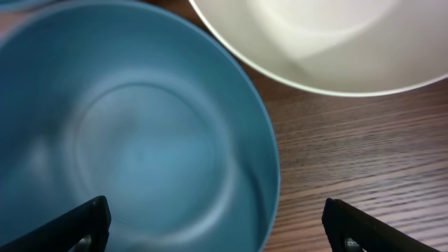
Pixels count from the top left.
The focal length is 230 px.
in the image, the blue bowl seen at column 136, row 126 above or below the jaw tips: Above
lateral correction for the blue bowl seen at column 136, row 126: Left
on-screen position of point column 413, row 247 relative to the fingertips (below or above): Below
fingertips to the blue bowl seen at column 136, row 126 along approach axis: 4 in
